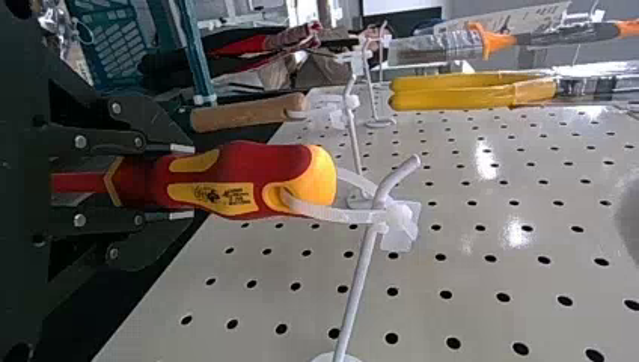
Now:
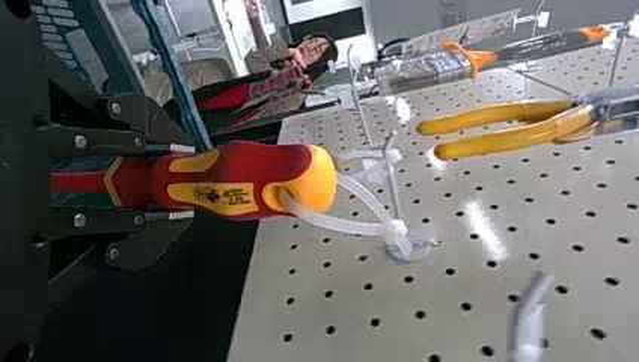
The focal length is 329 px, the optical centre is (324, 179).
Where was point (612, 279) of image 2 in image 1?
[546, 259]
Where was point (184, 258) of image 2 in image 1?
hidden
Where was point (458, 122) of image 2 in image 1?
[428, 83]
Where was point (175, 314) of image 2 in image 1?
hidden
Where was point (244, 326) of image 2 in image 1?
[200, 236]
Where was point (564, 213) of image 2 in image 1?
[532, 198]
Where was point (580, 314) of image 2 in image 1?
[496, 280]
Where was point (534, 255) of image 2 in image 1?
[481, 227]
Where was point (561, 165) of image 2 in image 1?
[554, 158]
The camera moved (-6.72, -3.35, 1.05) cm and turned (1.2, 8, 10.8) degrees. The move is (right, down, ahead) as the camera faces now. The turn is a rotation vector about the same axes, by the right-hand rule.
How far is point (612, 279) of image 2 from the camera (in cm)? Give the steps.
Match in image 1: (546, 259)
Lens distortion: small
Without the rotation = (546, 259) rotated by (-1.2, -8, -10.8) degrees = (496, 224)
Parallax in x = 496 - 612 = -116 px
Pixels from centre = 496 - 324 = 172 px
Depth = (focal length · move right - pixels from centre · move ahead) / parallax = (329 · (-6.72) - 172 · 1.05) / (-116) = (-2210.88 - 180.6) / (-116) = -2391.48 / (-116) = 20.6 cm
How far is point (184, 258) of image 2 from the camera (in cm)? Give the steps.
Match in image 1: hidden, so can't triangulate
Depth ≈ 31.7 cm
